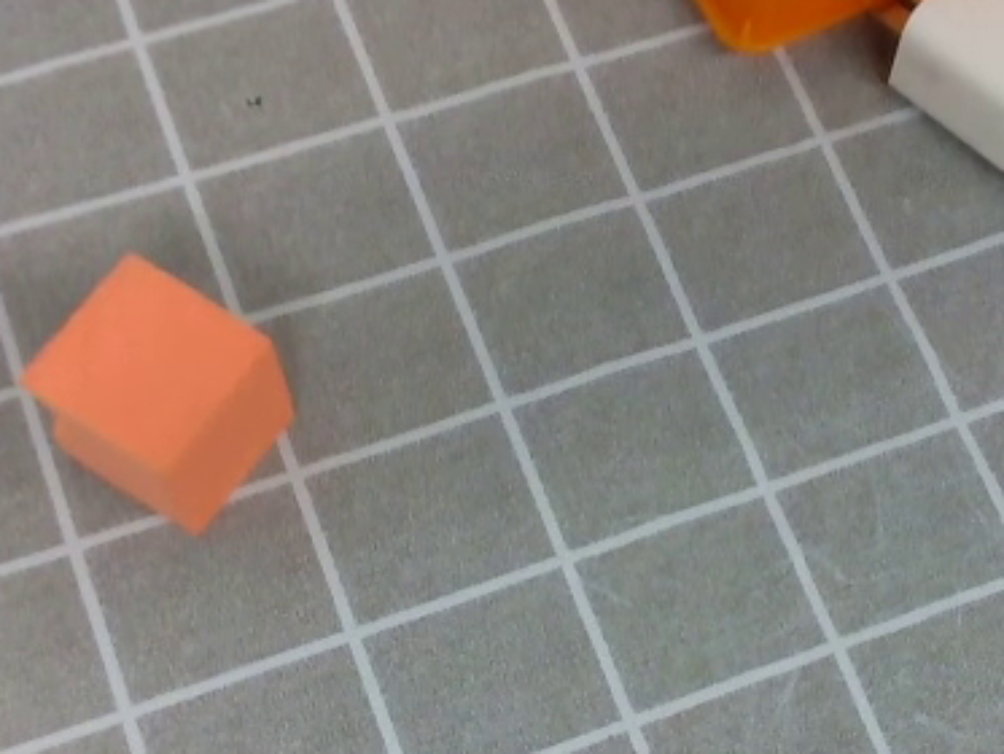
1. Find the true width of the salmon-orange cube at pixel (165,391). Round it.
5 cm
